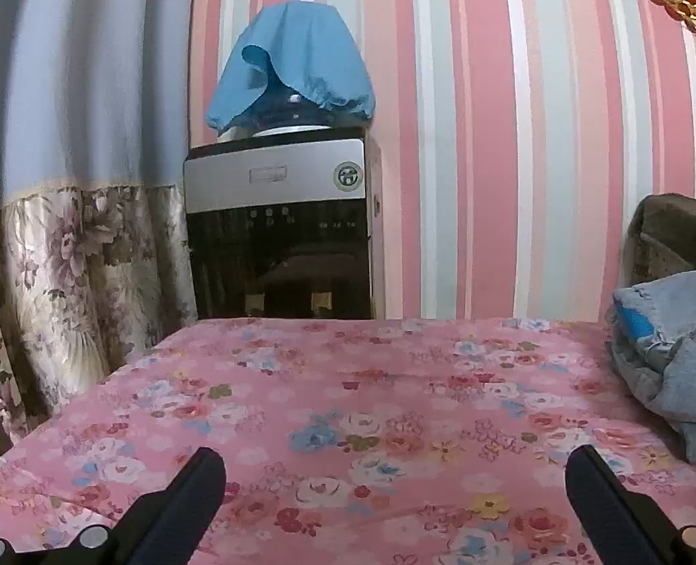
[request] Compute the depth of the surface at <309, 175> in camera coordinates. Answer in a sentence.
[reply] From where the picture was taken, the surface at <309, 175> is about 0.703 m away.
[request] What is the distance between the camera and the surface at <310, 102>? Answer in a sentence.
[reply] The depth of the surface at <310, 102> is 0.786 m.
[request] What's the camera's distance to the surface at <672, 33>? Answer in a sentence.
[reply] The z-distance from the camera to the surface at <672, 33> is 0.729 m.
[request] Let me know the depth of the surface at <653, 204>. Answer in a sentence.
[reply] The surface at <653, 204> lies at roughly 0.786 m from the camera.
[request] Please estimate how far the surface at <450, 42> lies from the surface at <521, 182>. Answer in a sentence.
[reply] The real-world distance between the surface at <450, 42> and the surface at <521, 182> is approximately 0.399 m.
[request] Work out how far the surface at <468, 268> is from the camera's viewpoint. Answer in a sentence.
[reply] The z-distance from the camera to the surface at <468, 268> is 1.014 m.
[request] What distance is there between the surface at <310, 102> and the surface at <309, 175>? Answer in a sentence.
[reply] Measured in 3D, the distance from the surface at <310, 102> to the surface at <309, 175> is 0.200 m.
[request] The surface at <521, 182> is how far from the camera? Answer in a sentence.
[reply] In this image, the depth of the surface at <521, 182> is roughly 0.936 m.
